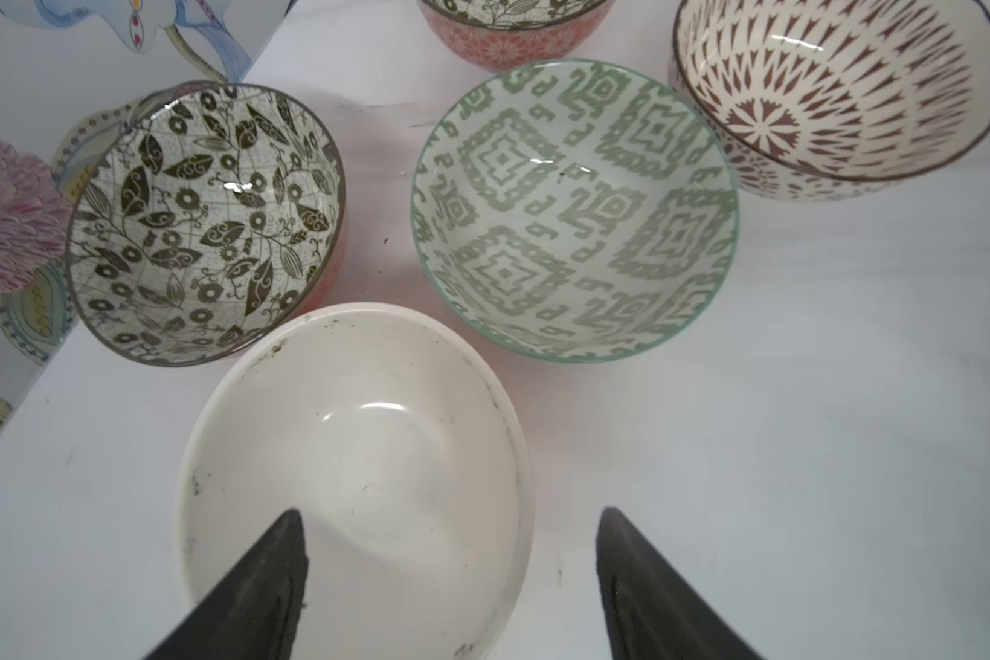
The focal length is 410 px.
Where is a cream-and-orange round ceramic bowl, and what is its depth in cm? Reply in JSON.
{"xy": [368, 428], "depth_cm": 19.0}
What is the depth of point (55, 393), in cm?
21.1
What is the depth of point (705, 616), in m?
0.06
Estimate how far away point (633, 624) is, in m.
0.08
